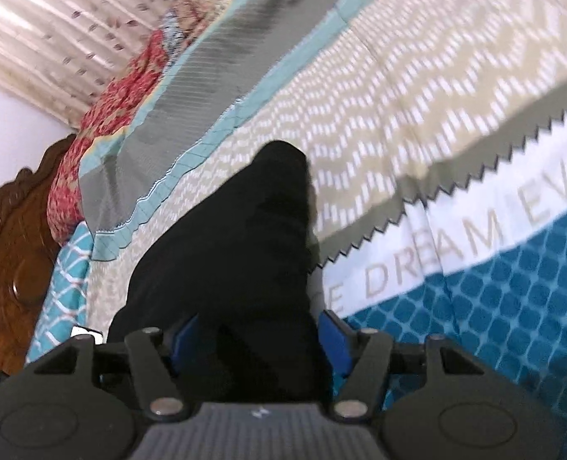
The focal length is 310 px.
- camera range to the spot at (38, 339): 24 inches
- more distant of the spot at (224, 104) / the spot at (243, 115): the spot at (224, 104)
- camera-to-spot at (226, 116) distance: 19 inches
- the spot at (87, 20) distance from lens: 35 inches
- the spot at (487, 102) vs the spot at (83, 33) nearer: the spot at (487, 102)
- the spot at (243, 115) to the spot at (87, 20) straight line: 44 inches
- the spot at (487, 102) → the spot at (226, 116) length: 17 inches
